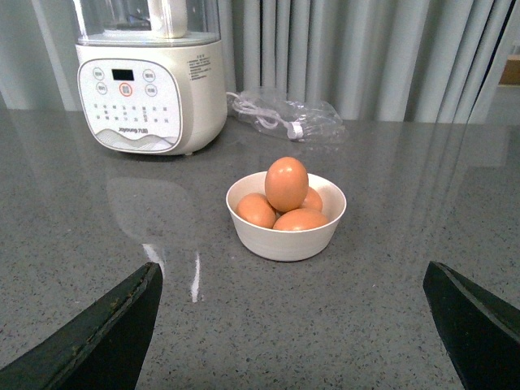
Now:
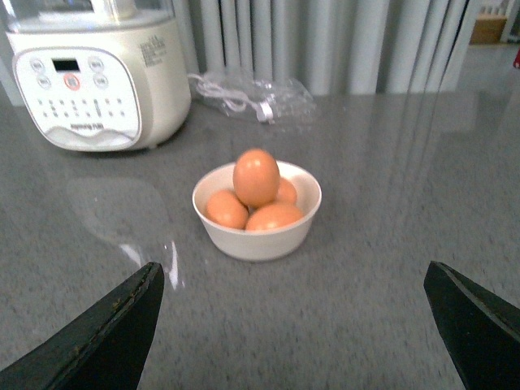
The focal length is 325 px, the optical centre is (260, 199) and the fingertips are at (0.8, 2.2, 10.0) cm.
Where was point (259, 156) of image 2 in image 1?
[291, 163]
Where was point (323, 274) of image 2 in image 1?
[343, 278]
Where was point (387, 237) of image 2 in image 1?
[407, 251]
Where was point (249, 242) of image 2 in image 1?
[276, 241]
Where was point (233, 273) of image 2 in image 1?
[258, 270]
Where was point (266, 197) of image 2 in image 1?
[294, 202]
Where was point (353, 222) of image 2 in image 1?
[374, 235]
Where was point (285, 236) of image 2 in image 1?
[309, 238]
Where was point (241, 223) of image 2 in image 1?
[269, 223]
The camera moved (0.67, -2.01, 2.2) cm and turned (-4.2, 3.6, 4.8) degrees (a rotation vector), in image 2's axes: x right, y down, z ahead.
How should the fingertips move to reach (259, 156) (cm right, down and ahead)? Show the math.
In image 1: (291, 163)
Lens distortion: small
With the camera's turn undone = (291, 163) rotated by (4.2, -3.6, -4.8) degrees = (267, 137)
Parallax in y = 137 - 156 = -19 px
Pixels from centre = 137 - 199 = -62 px
Depth = (focal length * move down - pixels from centre * move ahead) / parallax = (325 * (-2.01) - (-62) * 2.2) / (-19) = (-653.25 - (-136.4)) / (-19) = -516.85 / (-19) = 27.2 cm
Right of the camera = (x - centre x) * depth / focal length = (259 - 260) * 27.2 / 325 = -0.1 cm
Down from the camera = (y - centre y) * depth / focal length = (156 - 199) * 27.2 / 325 = -3.6 cm
Offset = (right, down, depth) - fingertips = (-0.1, -3.6, 27.2) - (0.8, 2.2, 10.0) = (-0.9, -5.8, 17.2) cm
Between the fingers? no
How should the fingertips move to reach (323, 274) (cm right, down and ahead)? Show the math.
In image 1: (343, 278)
Lens distortion: small
With the camera's turn undone = (343, 278) rotated by (4.2, -3.6, -4.8) degrees = (326, 246)
Parallax in y = 246 - 274 = -28 px
Pixels from centre = 246 - 199 = 47 px
Depth = (focal length * move down - pixels from centre * move ahead) / parallax = (325 * (-2.01) - 47 * 2.2) / (-28) = (-653.25 - 103.4) / (-28) = -756.65 / (-28) = 27.0 cm
Right of the camera = (x - centre x) * depth / focal length = (323 - 260) * 27.0 / 325 = 5.2 cm
Down from the camera = (y - centre y) * depth / focal length = (274 - 199) * 27.0 / 325 = 6.2 cm
Offset = (right, down, depth) - fingertips = (5.2, 6.2, 27.0) - (0.8, 2.2, 10.0) = (4.4, 4.0, 17.0) cm
Between the fingers? no
